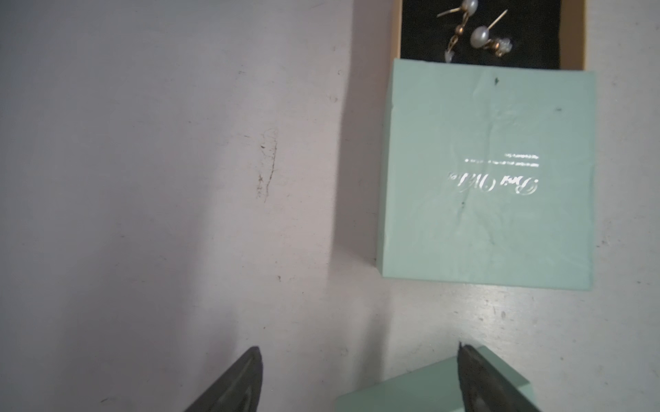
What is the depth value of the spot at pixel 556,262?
10.1 cm

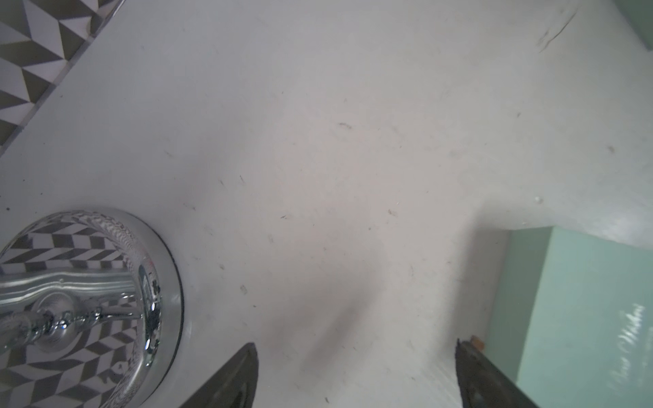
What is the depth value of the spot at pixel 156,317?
15.1 cm

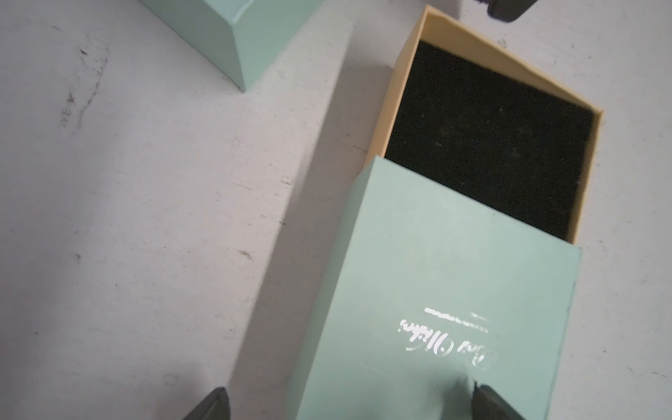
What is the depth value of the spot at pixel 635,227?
16.6 cm

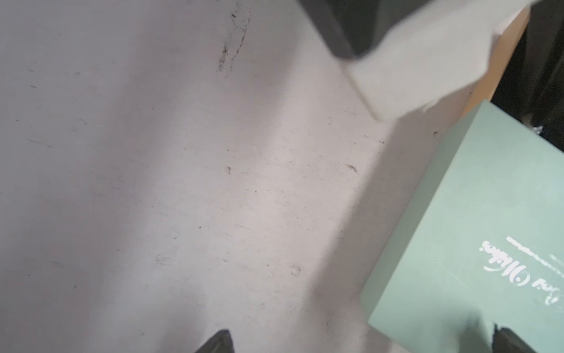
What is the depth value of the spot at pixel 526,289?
8.1 cm

